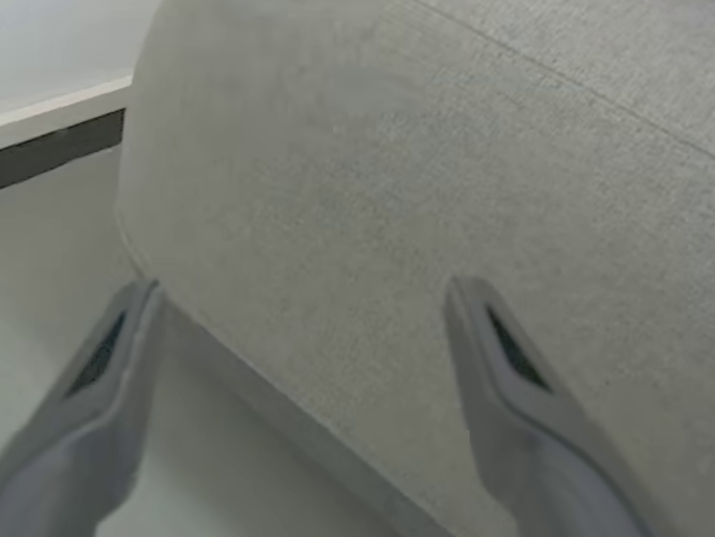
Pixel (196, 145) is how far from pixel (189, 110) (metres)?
0.019 metres

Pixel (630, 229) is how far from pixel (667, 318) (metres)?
0.035 metres

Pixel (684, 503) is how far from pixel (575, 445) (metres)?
0.246 metres

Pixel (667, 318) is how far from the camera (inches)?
10.5 inches

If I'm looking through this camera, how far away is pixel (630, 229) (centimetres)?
26.8 centimetres

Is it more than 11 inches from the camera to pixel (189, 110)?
yes

